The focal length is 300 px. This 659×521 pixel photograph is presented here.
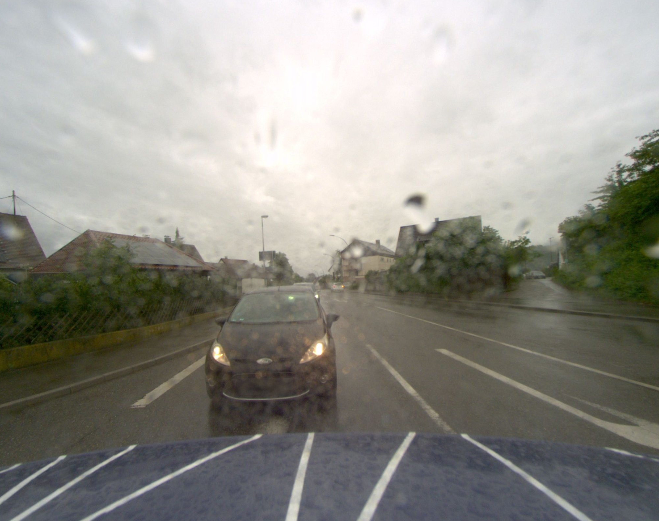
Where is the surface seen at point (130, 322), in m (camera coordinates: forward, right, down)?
(7.73, -5.47, 1.68)

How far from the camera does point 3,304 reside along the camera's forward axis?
5.34 meters

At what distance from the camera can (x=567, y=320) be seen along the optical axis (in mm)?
10735

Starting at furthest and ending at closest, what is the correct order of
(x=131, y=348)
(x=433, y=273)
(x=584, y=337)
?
(x=433, y=273)
(x=584, y=337)
(x=131, y=348)

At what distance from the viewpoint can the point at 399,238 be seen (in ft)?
139

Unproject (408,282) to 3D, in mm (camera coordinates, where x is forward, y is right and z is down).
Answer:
(27884, 7203, 2094)

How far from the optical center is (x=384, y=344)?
744cm

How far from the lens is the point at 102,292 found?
282 inches

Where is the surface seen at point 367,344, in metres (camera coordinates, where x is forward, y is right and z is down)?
(7.38, 0.91, 2.11)

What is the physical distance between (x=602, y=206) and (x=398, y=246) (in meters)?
22.2

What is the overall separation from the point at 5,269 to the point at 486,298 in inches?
1310

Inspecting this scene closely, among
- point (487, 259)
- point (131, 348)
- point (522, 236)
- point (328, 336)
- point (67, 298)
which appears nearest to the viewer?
point (328, 336)

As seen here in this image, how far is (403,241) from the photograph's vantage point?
4151 centimetres

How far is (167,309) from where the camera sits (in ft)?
29.5

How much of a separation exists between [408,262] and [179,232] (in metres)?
33.9

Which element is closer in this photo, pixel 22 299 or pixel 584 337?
pixel 22 299

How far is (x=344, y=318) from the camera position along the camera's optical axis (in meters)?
12.7

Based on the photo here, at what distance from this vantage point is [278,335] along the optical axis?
394cm

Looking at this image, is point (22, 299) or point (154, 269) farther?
point (154, 269)

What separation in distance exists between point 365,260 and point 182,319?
6142 centimetres

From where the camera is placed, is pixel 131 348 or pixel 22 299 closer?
pixel 22 299

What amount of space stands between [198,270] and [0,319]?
46.4 ft

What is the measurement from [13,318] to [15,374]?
1139mm
